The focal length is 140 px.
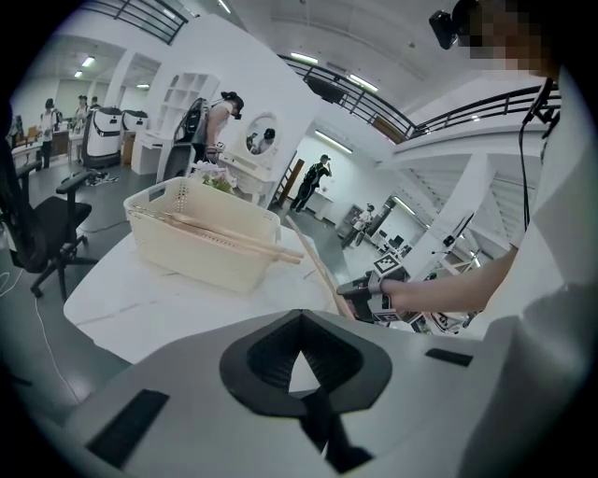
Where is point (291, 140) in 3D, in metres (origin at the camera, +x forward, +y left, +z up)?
(1.733, 0.101, 1.424)

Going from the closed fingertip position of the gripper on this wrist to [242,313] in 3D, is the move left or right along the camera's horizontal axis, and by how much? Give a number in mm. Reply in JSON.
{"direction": "left", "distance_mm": 140}

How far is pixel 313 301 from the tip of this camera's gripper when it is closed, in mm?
368

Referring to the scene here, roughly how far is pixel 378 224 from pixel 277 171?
12.223 feet

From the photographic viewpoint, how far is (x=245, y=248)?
0.848 ft

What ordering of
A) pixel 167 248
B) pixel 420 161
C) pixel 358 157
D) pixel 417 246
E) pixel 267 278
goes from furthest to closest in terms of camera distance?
pixel 358 157, pixel 420 161, pixel 417 246, pixel 267 278, pixel 167 248

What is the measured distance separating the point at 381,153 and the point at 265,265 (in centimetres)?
395.5

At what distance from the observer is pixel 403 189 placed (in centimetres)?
369.6

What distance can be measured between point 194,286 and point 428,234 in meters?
1.802

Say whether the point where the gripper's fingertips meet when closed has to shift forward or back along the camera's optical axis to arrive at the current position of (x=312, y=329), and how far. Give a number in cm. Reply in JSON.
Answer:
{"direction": "back", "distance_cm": 2.2}

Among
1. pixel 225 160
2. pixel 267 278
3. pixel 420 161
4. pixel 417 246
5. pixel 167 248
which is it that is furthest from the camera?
pixel 420 161

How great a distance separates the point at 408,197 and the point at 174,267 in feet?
17.622

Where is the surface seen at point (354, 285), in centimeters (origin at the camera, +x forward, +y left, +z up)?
(36.6, -15.6, -12.1)

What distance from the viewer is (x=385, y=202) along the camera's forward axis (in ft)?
12.989

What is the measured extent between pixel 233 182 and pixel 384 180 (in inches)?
181.47

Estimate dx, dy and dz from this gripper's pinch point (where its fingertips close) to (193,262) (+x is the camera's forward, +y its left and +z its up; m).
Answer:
(0.151, 0.231, 0.008)

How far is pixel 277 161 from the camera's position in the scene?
6.146 feet

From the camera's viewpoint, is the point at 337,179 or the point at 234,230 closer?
the point at 234,230

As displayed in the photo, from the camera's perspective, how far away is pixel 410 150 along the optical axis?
2.071 meters

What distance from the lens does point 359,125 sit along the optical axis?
8.600 feet

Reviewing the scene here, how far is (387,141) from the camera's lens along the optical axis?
2.649 m

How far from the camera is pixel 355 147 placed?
343.6cm

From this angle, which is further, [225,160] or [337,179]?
[337,179]

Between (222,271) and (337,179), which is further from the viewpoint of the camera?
(337,179)

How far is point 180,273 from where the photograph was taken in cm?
27.8

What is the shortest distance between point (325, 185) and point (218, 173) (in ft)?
12.857

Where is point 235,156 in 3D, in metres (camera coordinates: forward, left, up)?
(1.728, 0.883, 1.211)
